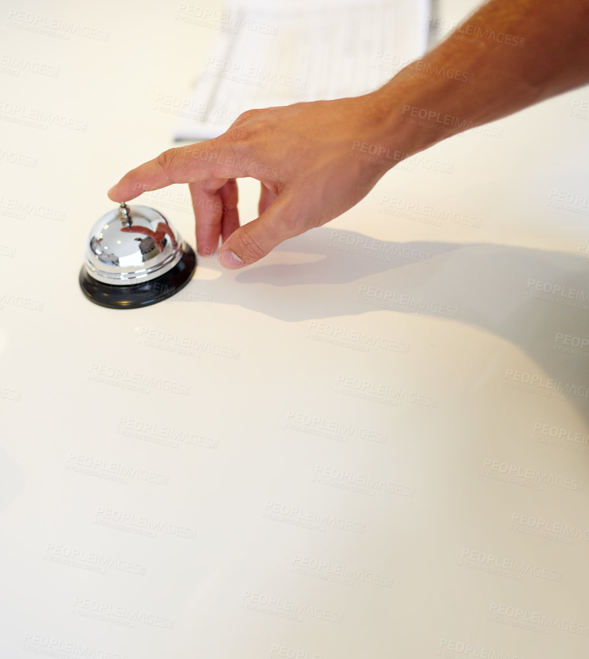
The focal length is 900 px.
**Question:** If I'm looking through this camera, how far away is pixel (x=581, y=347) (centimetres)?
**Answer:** 62.4

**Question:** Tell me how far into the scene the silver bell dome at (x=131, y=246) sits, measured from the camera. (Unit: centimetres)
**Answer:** 64.6

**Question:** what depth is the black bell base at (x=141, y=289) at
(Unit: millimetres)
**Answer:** 655

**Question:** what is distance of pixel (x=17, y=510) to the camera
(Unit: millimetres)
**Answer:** 540

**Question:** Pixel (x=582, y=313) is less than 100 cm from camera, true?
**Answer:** Yep

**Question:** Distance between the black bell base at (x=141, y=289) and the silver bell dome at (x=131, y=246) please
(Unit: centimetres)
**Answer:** 3.2

